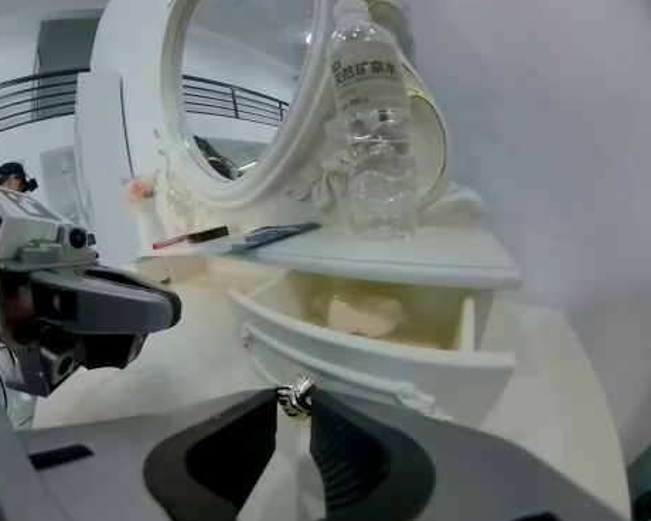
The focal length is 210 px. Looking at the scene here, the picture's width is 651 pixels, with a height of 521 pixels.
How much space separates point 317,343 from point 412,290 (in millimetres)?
77

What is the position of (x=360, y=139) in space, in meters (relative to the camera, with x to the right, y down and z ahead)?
(0.030, -0.099, 0.167)

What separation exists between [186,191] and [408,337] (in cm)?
57.0

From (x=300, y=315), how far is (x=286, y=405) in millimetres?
103

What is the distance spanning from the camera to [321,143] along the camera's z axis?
26.9 centimetres

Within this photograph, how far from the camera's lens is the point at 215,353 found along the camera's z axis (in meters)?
0.198

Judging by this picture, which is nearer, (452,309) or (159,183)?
(452,309)

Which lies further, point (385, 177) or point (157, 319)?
point (385, 177)

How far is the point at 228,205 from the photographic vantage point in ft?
1.265

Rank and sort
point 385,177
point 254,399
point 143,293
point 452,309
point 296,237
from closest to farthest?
point 254,399
point 143,293
point 452,309
point 385,177
point 296,237

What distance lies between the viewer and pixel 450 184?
21.1cm

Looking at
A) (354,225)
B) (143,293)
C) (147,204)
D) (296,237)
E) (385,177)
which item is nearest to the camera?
(143,293)

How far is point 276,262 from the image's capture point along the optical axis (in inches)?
7.31

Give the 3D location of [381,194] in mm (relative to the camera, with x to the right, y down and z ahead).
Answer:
(46, -55, 175)

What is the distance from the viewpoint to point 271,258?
19.0 centimetres

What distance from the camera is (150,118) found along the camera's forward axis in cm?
60.9

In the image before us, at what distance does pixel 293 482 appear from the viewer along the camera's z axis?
0.083 meters

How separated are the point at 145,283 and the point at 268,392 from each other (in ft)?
0.392

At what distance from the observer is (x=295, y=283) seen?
0.188 meters

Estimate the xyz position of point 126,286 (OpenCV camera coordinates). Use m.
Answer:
(-0.138, 0.015, 0.112)

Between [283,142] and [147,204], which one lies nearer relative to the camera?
[283,142]

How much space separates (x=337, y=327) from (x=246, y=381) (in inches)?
3.69

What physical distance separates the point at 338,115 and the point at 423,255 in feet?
0.452
